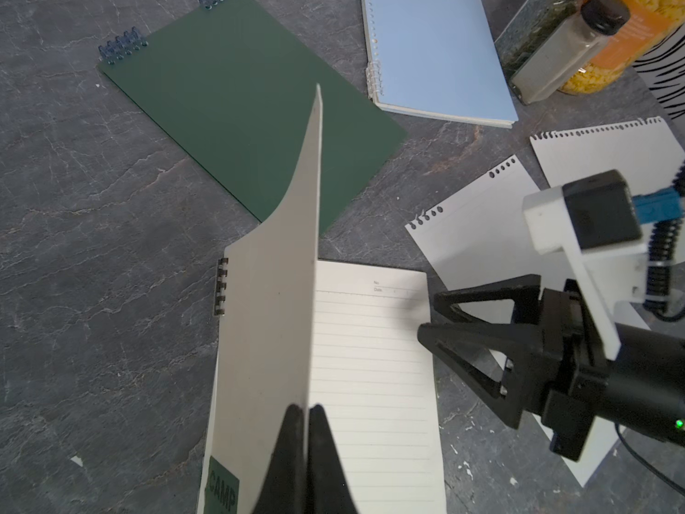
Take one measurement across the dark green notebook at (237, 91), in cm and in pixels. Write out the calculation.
Real size ~ 26.2 cm
Opposite edges: (165, 27), (355, 195)
Size in the image = sqrt((355 - 165)**2 + (195 - 27)**2) = 254 px
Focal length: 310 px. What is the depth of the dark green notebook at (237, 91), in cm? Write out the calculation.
Distance = focal length * real size / size in the image = 310 * 26.2 / 254 = 32.0 cm
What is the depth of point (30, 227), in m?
0.244
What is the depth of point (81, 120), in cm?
28.1
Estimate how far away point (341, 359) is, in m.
0.256
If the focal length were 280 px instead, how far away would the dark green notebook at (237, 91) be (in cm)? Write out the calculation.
Distance = focal length * real size / size in the image = 280 * 26.2 / 254 = 28.9 cm
